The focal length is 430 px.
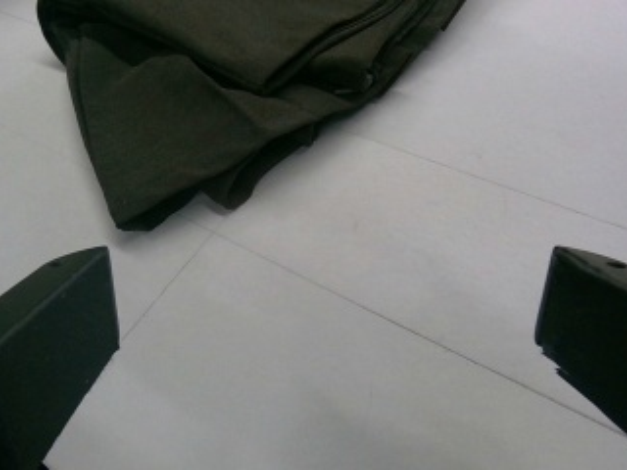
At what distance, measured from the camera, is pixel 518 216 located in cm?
20.4

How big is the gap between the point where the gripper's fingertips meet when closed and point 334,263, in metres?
0.076

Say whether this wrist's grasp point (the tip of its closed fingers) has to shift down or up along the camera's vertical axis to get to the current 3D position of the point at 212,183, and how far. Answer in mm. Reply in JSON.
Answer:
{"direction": "up", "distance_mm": 30}

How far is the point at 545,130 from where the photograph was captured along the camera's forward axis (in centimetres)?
23.9

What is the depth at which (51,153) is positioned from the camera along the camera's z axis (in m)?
0.230

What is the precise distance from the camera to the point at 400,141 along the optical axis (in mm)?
234

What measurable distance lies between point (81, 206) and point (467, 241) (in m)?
0.187

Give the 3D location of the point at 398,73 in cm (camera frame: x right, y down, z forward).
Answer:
(5.3, -10.1, 26.9)

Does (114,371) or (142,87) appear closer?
(114,371)

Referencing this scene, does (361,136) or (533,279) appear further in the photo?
(361,136)

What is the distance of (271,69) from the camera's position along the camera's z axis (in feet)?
0.687

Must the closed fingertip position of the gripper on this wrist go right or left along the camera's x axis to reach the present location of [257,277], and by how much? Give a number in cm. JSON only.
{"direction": "left", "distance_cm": 2.6}

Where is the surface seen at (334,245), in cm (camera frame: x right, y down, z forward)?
(0.9, 0.5, 19.4)

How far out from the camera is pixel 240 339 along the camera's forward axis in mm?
167

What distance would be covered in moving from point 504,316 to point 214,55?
181 mm

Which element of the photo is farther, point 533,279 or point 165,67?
point 165,67

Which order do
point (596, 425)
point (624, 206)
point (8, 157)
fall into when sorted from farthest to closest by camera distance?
point (8, 157), point (624, 206), point (596, 425)

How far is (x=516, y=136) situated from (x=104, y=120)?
0.218m

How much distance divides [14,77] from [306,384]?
0.923ft

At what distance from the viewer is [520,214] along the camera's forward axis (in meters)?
0.205

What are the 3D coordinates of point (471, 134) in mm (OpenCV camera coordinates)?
(85, -55, 237)

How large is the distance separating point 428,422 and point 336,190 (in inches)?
4.37

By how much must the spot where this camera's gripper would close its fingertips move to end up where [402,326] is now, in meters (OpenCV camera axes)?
(0.034, 0.030, 0.059)

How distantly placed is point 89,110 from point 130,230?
0.245 ft

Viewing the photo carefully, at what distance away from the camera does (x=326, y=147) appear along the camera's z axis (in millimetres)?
231

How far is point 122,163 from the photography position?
0.196m

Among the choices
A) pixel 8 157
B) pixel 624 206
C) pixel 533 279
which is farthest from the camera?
pixel 8 157
